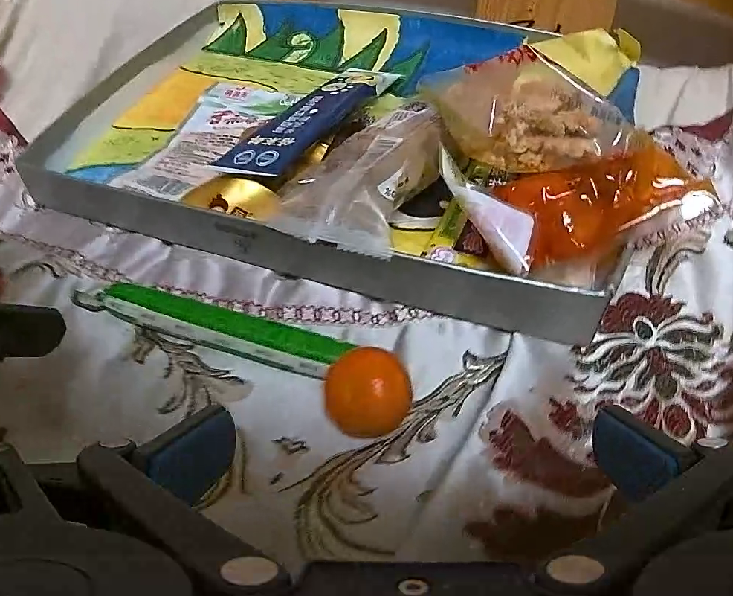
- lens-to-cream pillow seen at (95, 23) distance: 16.1 inches
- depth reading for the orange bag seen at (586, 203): 8.9 inches
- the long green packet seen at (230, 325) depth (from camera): 9.5 inches
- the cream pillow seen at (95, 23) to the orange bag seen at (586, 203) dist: 17.1 inches
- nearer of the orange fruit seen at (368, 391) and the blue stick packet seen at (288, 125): the orange fruit
